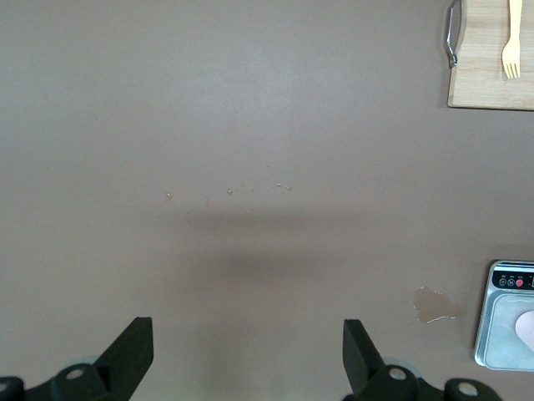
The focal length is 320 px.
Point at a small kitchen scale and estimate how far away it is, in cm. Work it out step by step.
Position in the image: (505, 338)
Opposite edges: (504, 261), (504, 369)
Span in the image = 369 - 261 = 108 px
Actual span ~ 19.7 cm
Depth = focal length * actual span / span in the image = 320 * 19.7 / 108 = 58.4 cm
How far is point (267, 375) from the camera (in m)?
0.61
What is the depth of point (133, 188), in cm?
54.2
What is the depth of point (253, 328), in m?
0.59
